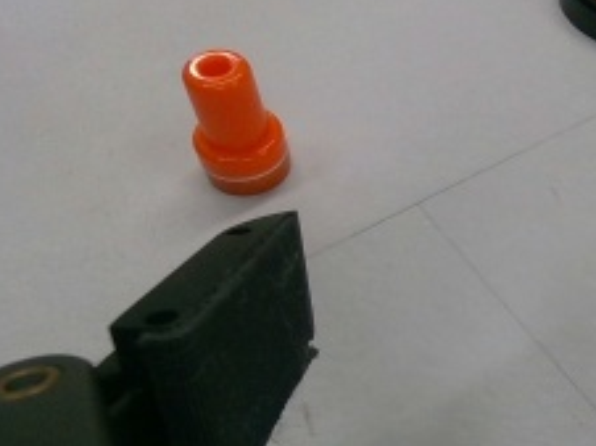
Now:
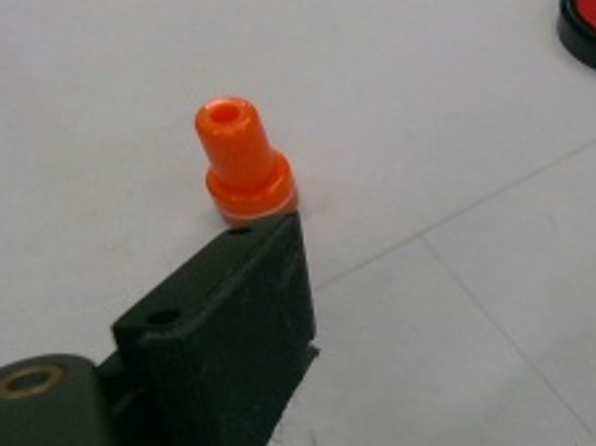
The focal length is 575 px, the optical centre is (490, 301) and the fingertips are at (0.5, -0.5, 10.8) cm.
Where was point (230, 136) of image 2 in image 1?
[220, 91]
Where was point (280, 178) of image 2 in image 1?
[272, 139]
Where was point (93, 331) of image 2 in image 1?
[74, 300]
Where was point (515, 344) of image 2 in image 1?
[517, 317]
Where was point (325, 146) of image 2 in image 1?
[319, 109]
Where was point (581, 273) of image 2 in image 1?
[585, 246]
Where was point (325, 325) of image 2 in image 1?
[320, 294]
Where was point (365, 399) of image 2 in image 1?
[361, 371]
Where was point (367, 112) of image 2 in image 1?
[363, 75]
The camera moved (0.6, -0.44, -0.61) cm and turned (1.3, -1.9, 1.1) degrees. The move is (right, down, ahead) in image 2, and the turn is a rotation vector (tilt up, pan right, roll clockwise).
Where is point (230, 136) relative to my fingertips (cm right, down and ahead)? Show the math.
Same point in image 1: (220, 91)
Lens distortion: small
Without the rotation = (220, 91) rotated by (-1.3, 1.9, -1.1) degrees = (241, 114)
Parallax in y = 114 - 136 = -22 px
Pixels from centre = 114 - 301 = -187 px
Depth = (focal length * move down - pixels from centre * move ahead) / parallax = (575 * (-0.44) - (-187) * (-0.61)) / (-22) = (-253 - 114.07) / (-22) = -367.07 / (-22) = 16.7 cm
Right of the camera = (x - centre x) * depth / focal length = (230 - 490) * 16.7 / 575 = -7.6 cm
Down from the camera = (y - centre y) * depth / focal length = (136 - 301) * 16.7 / 575 = -4.8 cm
Offset = (right, down, depth) - fingertips = (-7.6, -4.8, 16.7) - (0.5, -0.5, 10.8) = (-8.1, -4.3, 5.9) cm
Between the fingers? no
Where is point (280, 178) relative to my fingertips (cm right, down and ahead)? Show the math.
Same point in image 1: (272, 139)
Lens distortion: small
Without the rotation = (272, 139) rotated by (-1.3, 1.9, -1.1) degrees = (292, 159)
Parallax in y = 159 - 178 = -19 px
Pixels from centre = 159 - 301 = -142 px
Depth = (focal length * move down - pixels from centre * move ahead) / parallax = (575 * (-0.44) - (-142) * (-0.61)) / (-19) = (-253 - 86.62) / (-19) = -339.62 / (-19) = 17.9 cm
Right of the camera = (x - centre x) * depth / focal length = (280 - 490) * 17.9 / 575 = -6.5 cm
Down from the camera = (y - centre y) * depth / focal length = (178 - 301) * 17.9 / 575 = -3.8 cm
Offset = (right, down, depth) - fingertips = (-6.5, -3.8, 17.9) - (0.5, -0.5, 10.8) = (-7.0, -3.3, 7.1) cm
Between the fingers? no
